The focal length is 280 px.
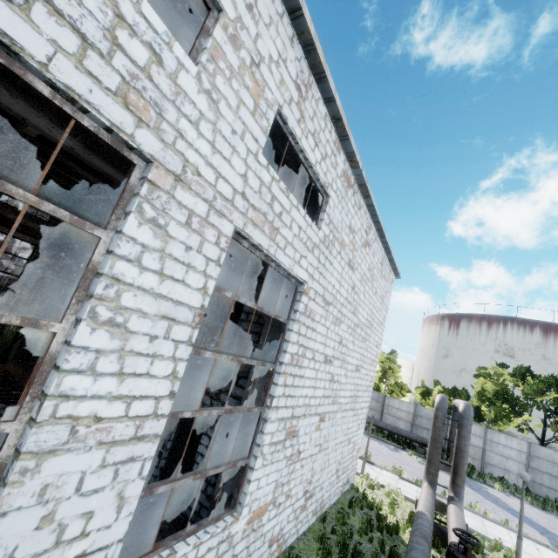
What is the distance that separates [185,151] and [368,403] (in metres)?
14.7

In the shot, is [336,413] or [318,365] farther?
[336,413]

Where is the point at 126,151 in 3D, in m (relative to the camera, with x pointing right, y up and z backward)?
(-1.75, 1.47, -3.21)

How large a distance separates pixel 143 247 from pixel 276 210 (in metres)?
2.89

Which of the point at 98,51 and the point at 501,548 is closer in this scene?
the point at 98,51

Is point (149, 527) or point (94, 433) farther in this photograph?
point (149, 527)

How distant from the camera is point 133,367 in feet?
11.3

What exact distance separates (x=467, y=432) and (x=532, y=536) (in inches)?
281

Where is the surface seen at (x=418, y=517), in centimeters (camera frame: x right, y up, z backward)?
(472, -804, -941)

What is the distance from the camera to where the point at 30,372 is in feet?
25.9

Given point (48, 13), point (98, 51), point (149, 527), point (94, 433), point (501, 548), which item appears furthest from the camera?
point (501, 548)

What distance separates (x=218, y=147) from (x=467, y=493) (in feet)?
79.2

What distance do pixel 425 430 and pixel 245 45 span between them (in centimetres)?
3276

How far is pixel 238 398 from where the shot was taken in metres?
7.70

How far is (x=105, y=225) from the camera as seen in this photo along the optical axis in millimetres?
3162

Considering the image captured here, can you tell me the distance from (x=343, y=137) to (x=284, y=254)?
393 cm

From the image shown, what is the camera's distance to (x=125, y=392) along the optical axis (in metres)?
3.39

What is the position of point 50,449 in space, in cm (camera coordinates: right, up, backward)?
(-229, -171, -279)

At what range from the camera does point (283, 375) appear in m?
6.61

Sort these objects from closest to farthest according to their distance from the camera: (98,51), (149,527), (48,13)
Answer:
(48,13) < (98,51) < (149,527)

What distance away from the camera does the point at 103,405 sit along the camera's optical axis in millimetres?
3182

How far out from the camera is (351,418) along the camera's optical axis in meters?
12.1

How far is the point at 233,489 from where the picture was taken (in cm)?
649
